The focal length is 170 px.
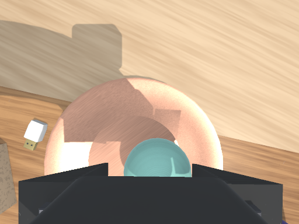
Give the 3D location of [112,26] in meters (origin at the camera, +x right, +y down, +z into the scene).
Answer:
(-0.046, -0.104, 0.205)

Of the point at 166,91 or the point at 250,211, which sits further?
the point at 166,91

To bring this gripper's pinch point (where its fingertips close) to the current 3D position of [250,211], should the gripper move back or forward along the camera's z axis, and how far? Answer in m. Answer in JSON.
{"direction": "back", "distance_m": 0.096}

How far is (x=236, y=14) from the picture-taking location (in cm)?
20.5

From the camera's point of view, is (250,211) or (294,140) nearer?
(250,211)

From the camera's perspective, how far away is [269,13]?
8.09 inches

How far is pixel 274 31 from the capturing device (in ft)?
0.67

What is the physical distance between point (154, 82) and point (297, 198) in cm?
22.7

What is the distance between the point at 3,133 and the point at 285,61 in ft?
1.18

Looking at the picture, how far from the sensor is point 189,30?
20.5 cm

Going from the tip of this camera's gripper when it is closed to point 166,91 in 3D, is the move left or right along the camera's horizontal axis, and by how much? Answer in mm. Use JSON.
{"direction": "right", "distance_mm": 19}

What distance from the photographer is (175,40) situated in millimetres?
205

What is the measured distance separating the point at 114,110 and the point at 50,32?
0.13 m

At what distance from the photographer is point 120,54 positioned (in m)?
0.20

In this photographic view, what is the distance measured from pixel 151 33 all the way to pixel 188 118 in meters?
0.11

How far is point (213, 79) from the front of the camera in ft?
0.67

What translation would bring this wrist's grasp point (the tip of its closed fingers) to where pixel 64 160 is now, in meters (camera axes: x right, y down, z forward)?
(-0.097, 0.006, 0.047)

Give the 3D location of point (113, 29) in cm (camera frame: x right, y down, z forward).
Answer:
(-4.4, -10.2, 20.5)

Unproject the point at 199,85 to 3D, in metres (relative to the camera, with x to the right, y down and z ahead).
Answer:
(0.062, -0.032, 0.205)

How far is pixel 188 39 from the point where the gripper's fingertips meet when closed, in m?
0.16

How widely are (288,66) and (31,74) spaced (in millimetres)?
317

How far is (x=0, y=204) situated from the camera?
18.3 cm

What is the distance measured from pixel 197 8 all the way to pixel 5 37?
239 millimetres

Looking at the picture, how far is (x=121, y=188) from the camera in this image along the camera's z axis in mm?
61
